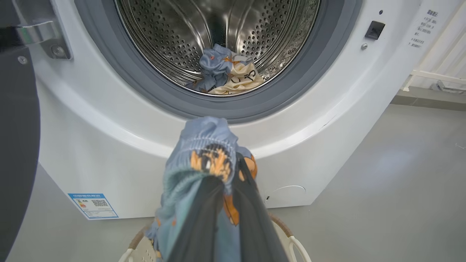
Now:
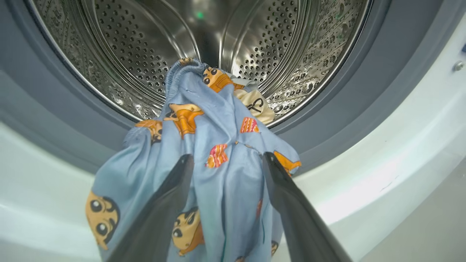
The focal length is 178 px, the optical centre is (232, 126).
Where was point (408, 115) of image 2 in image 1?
[336, 73]
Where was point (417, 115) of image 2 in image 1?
[343, 73]
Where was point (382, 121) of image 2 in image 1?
[318, 77]
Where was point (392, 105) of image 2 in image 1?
[321, 66]
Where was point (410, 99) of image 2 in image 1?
[335, 63]
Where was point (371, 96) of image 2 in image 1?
[311, 61]
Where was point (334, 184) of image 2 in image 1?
[293, 117]
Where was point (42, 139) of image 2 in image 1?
[142, 83]
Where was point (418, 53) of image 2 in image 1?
[333, 35]
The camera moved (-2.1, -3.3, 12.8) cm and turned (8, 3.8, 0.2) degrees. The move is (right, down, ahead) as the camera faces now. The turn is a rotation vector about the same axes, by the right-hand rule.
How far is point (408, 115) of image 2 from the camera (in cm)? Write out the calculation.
Same point in image 1: (336, 73)
Lens distortion: too large to triangulate
Estimated depth: about 15.3 cm
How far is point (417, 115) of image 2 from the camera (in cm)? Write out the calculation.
Same point in image 1: (343, 73)
Lens distortion: too large to triangulate
Estimated depth: about 15.5 cm
